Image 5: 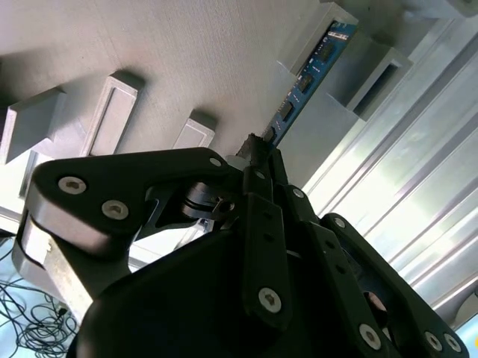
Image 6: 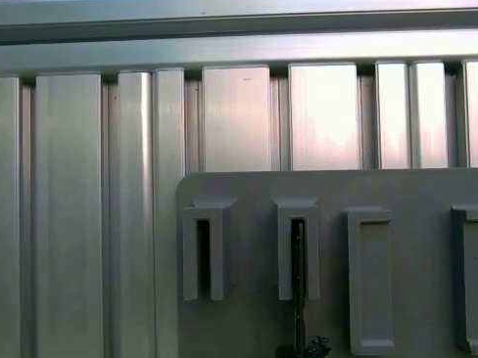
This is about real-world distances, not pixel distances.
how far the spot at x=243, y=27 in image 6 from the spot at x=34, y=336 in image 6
~171 millimeters
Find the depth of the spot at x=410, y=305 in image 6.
~162 millimeters
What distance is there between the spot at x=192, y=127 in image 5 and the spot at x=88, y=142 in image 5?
~62 millimeters
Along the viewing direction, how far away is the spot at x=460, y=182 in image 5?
~210 millimeters
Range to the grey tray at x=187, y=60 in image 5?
~161 millimeters
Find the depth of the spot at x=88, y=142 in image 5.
~172 millimeters
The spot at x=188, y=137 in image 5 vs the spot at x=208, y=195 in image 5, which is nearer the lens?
the spot at x=208, y=195 in image 5
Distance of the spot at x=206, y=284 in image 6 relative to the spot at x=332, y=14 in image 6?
~131 millimeters
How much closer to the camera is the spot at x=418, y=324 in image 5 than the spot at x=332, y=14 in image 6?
90 millimeters
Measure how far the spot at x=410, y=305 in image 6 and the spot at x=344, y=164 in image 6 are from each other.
~67 millimeters
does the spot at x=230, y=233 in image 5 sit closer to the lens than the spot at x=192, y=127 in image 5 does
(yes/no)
yes
